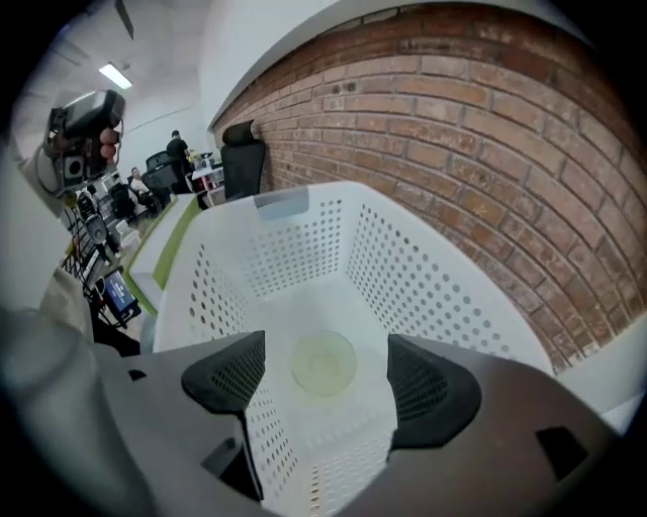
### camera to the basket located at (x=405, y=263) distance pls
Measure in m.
Approximately 0.181 m

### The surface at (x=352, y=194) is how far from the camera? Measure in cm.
Approximately 23.4 cm

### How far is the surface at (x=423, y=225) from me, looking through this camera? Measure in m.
Approximately 0.146 m

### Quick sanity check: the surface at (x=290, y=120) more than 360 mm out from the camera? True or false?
True

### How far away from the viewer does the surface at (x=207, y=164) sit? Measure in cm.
Approximately 141.6 cm

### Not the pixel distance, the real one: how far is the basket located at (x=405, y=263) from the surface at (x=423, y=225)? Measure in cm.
Approximately 5.4 cm

